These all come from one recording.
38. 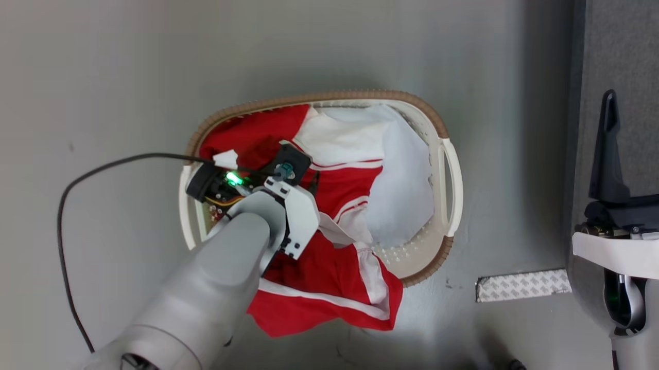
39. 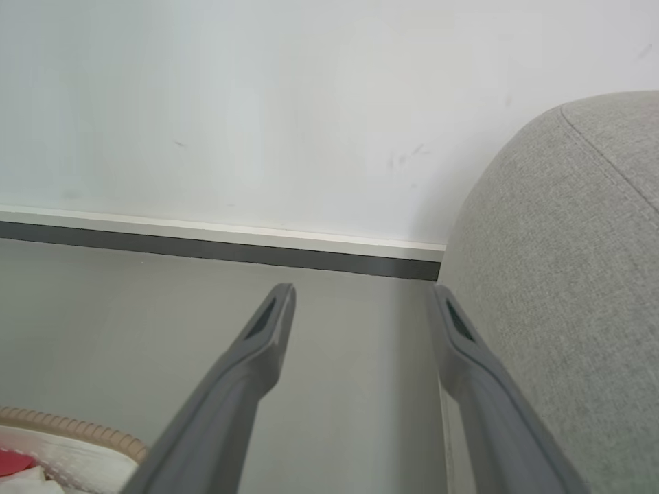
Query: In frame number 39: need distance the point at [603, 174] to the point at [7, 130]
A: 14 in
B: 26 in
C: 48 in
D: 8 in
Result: B
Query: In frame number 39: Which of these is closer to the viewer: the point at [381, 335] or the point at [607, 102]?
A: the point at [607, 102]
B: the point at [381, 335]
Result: A
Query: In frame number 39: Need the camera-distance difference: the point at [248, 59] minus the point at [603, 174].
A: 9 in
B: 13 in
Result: A
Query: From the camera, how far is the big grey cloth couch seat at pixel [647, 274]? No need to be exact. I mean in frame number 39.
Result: 4 in
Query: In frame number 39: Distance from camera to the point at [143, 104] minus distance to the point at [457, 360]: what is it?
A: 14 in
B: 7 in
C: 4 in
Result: A
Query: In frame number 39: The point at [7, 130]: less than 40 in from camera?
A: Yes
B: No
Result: A
